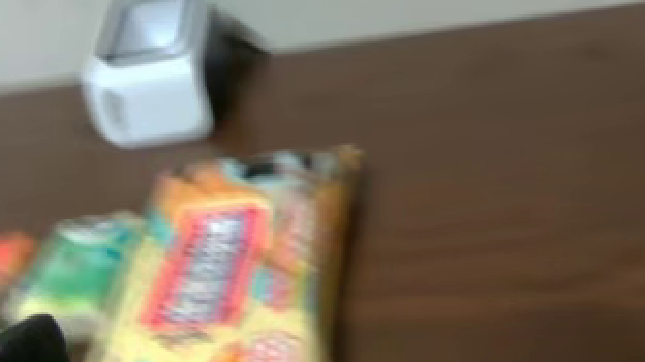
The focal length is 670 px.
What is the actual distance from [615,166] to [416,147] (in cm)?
12.9

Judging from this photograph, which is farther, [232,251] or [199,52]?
[199,52]

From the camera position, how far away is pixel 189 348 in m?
0.290

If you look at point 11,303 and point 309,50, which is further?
point 309,50

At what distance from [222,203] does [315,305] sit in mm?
94

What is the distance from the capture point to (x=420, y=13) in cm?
59.3

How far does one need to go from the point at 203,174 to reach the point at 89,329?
0.098 metres

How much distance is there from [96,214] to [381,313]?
0.759 feet

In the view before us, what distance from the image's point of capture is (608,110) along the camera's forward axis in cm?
42.8

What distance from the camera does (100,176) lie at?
51.6 cm

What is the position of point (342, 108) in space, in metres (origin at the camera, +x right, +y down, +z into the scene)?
(0.016, -0.056, 0.514)

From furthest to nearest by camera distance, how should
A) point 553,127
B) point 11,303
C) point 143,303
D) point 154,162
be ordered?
point 154,162 → point 553,127 → point 11,303 → point 143,303

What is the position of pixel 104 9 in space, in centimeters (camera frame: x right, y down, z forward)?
(-20.1, -16.1, 64.1)

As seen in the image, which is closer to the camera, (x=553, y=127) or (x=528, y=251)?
(x=528, y=251)

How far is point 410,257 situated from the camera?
1.188ft

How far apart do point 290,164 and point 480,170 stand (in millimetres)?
119

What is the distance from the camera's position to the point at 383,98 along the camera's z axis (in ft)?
1.689

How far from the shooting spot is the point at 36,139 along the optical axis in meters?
0.597

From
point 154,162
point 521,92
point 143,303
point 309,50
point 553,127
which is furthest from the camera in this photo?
point 309,50

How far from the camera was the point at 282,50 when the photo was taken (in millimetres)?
636

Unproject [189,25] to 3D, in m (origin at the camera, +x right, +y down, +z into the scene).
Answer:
(-0.102, -0.121, 0.528)

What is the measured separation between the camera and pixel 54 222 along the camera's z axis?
1.571 feet

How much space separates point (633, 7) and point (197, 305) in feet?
1.469
